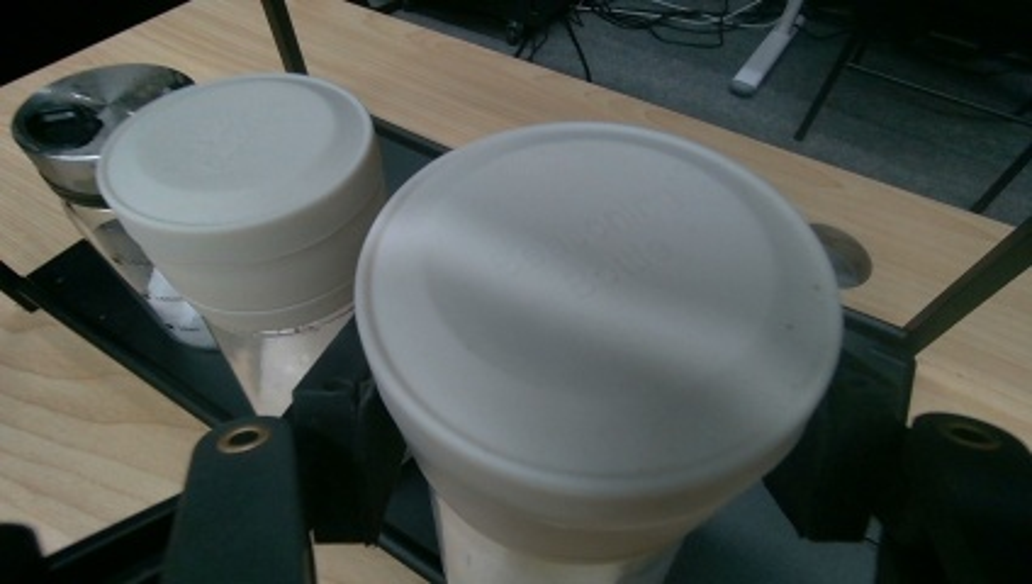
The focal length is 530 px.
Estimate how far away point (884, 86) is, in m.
1.666
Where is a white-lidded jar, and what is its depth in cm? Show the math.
Pixel: (237, 183)
Endpoints: (177, 286), (377, 142)
Size in the image = sqrt((377 - 177)^2 + (286 - 142)^2) = 246 px
True size: about 5.3 cm
Depth = focal length * true size / size in the image = 530 * 5.3 / 246 = 11.4 cm
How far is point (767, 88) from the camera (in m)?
1.661
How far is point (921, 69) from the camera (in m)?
1.710
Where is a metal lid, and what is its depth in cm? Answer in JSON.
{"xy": [83, 110], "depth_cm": 16.7}
